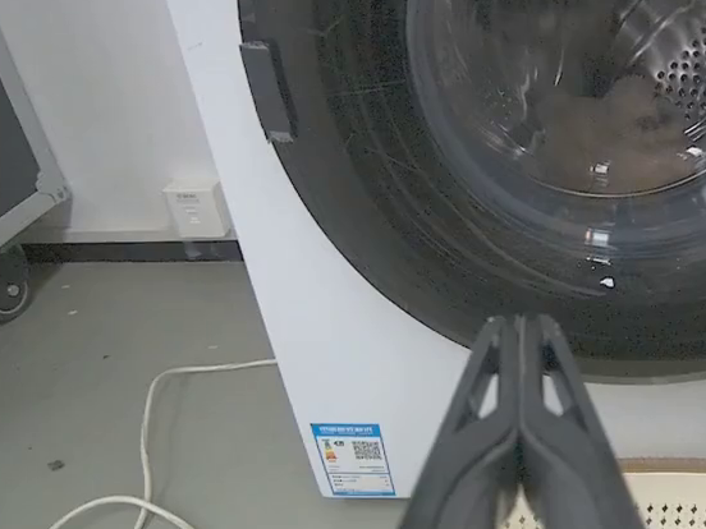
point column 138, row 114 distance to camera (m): 1.18
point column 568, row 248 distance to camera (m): 0.46
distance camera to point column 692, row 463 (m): 0.47
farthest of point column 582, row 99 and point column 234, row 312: point column 234, row 312
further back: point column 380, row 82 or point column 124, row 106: point column 124, row 106
